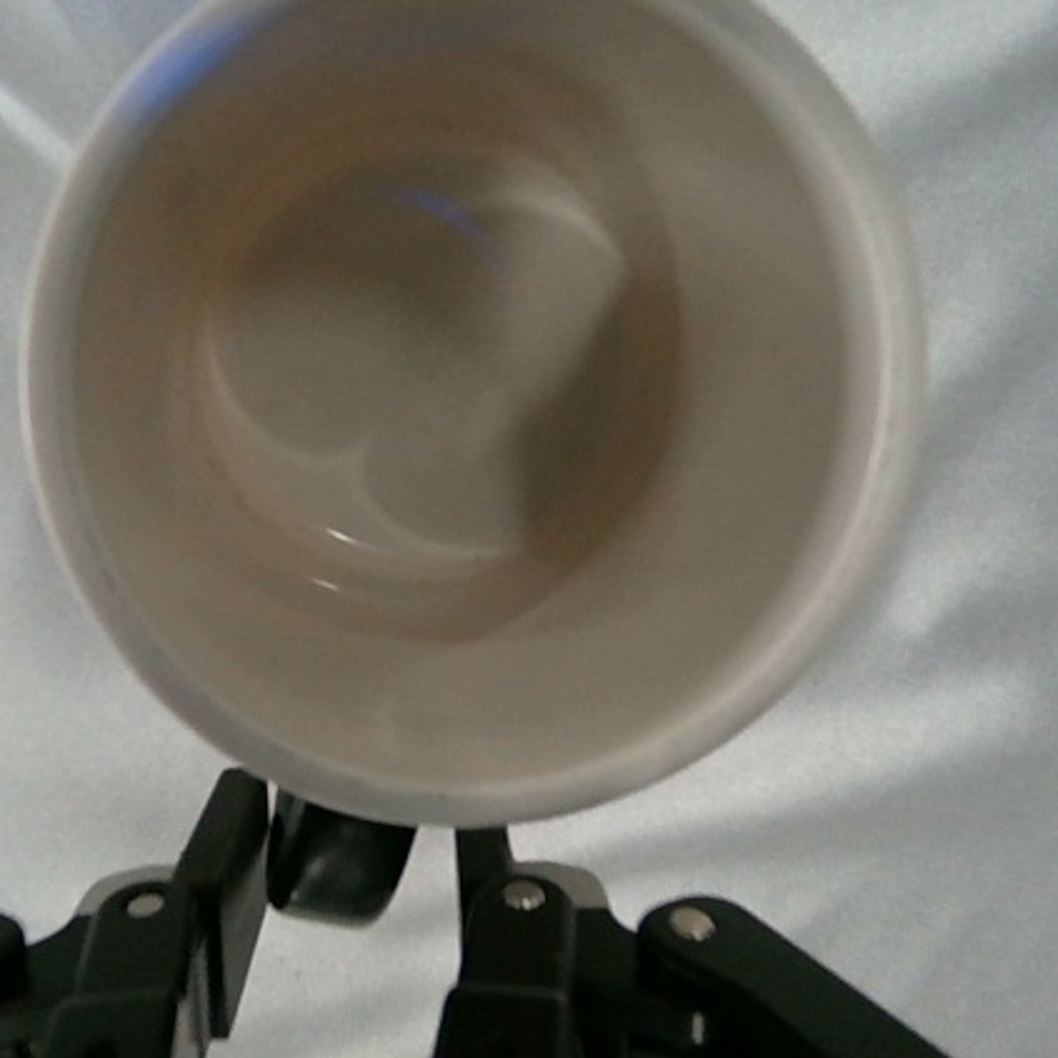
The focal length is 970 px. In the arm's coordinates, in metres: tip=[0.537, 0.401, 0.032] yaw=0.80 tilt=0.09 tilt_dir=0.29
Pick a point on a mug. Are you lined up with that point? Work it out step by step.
Mug: pixel (468, 361)
Spot straight below the gripper: (360, 816)
Gap right in the picture ≈ 0.022 m
Gap up in the picture ≈ 0.075 m
Picture right, in the arm's axes = (cos(yaw), sin(yaw)) = (cos(0.80), sin(0.80)) = (0.697, 0.717)
Picture up, in the arm's axes = (-sin(yaw), cos(yaw)) = (-0.717, 0.697)
Move = gap right × picture right + gap up × picture up = 0.022 × (0.697, 0.717) + 0.075 × (-0.717, 0.697) = (-0.038, 0.068) m
Target = tip + move = (0.537, 0.401) + (-0.038, 0.068) = (0.499, 0.469) m
Length of the move = √((-0.038)² + 0.068²) = 0.078 m
Lined up (within 0.02 m)? 0.078 ≥ 0.02, so no
